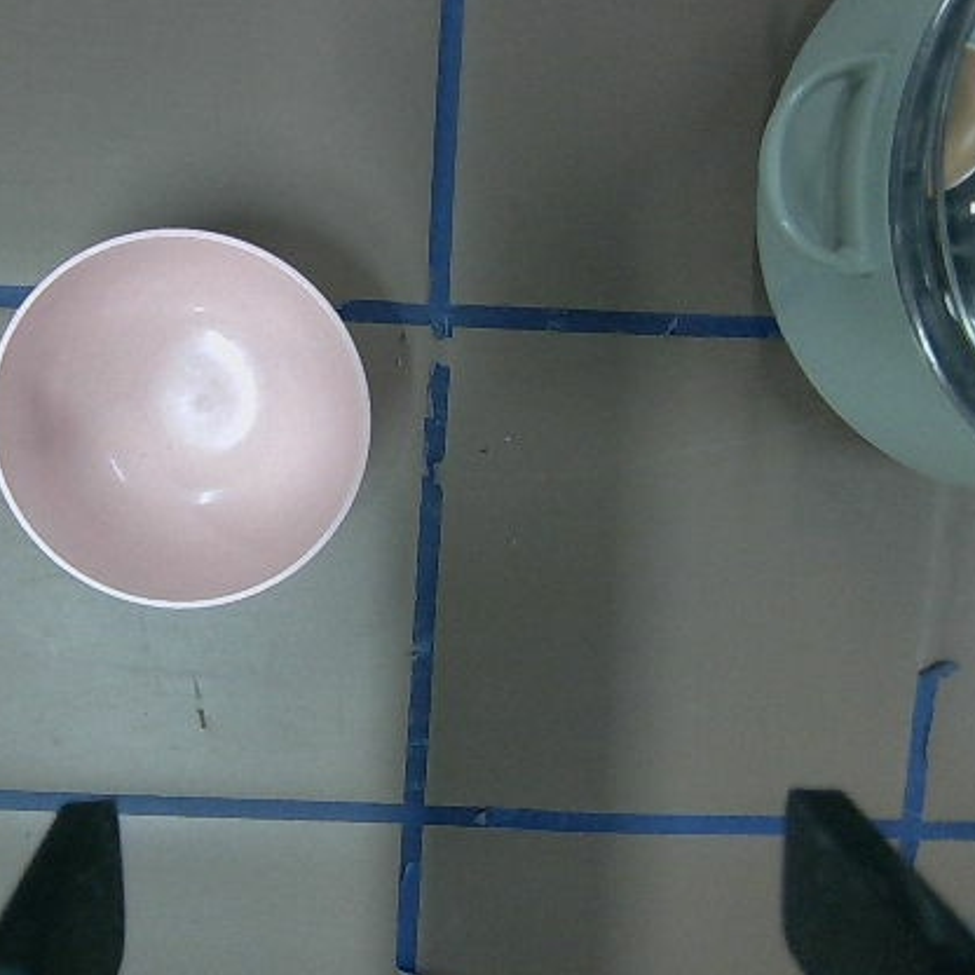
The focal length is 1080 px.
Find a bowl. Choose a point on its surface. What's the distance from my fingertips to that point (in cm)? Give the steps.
Where the fingertips would meet: pixel (444, 824), depth ≈ 16.0 cm
Bowl: pixel (179, 397), depth ≈ 48.4 cm
Ahead = object depth − fingertip depth = 48.4 − 16.0 = 32.4 cm
Right of the fingertips ≈ -9.4 cm
Down from the fingertips ≈ -7.3 cm
Total distance = √(ahead² + right² + down²) = √(32.4² + (-9.4)² + (-7.3)²) = 34.5 cm
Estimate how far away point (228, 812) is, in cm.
51.6
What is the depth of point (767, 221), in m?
0.43
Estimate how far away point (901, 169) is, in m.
0.35
